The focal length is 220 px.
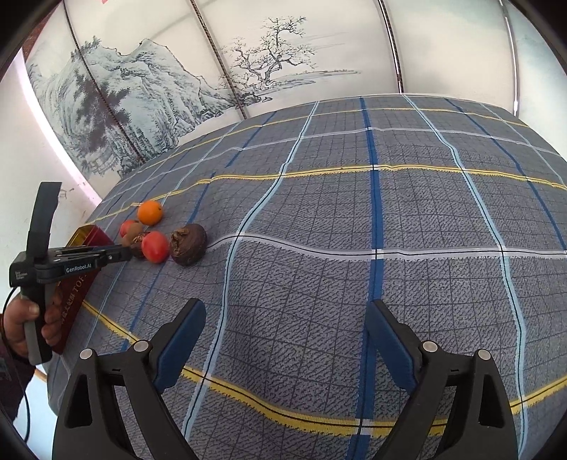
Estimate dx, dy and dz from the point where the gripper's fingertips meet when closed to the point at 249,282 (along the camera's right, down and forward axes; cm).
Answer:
(-2.7, -0.4, 2.9)

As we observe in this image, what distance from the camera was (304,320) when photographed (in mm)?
127

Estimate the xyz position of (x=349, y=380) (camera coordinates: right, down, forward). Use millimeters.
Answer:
(34, 75, 94)

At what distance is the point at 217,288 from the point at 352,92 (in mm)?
619

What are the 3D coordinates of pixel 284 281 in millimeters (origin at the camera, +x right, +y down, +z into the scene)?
(0, 29, 150)

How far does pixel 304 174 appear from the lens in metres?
0.233

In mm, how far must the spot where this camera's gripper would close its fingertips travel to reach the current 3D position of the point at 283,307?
11

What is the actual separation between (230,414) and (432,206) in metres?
0.211

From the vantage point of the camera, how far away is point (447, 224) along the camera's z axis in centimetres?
13.4

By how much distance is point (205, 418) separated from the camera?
97 millimetres

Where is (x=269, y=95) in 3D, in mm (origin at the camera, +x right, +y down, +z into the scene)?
(-44, -441, 557)

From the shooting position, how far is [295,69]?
479mm

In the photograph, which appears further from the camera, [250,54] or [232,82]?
[232,82]

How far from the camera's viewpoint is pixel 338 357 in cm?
10.5

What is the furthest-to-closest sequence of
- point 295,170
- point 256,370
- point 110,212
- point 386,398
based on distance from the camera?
point 110,212
point 295,170
point 256,370
point 386,398

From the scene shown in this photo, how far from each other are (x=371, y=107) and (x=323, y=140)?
17.0 centimetres

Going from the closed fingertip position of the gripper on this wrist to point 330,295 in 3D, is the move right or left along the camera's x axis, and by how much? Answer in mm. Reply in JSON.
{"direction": "right", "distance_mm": 28}

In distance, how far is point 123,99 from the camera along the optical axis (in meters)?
0.524

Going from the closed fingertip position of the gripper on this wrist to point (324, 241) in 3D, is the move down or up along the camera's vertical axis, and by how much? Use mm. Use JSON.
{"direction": "up", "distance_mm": 35}

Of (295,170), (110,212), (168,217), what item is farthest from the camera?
(110,212)

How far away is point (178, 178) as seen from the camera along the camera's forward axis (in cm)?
37.0

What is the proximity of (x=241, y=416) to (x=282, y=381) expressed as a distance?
0.114ft

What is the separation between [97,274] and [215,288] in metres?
0.266

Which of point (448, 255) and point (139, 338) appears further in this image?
point (139, 338)

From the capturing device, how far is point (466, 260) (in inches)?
4.35

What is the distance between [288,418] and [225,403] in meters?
0.041

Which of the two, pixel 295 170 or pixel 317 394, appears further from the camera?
pixel 295 170
